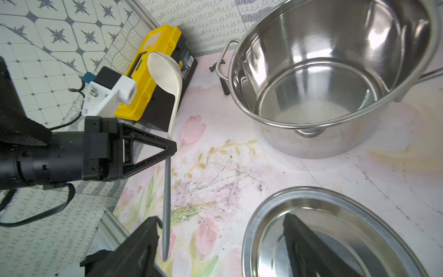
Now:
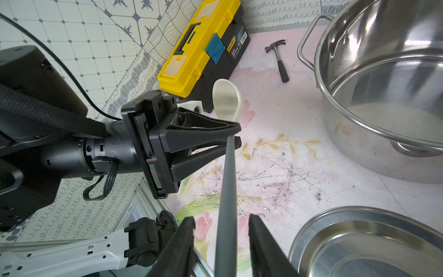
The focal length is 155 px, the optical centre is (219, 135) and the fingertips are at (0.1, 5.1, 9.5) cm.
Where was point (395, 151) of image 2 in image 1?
[301, 136]
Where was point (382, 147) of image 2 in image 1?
[293, 136]
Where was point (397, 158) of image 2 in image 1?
[304, 142]
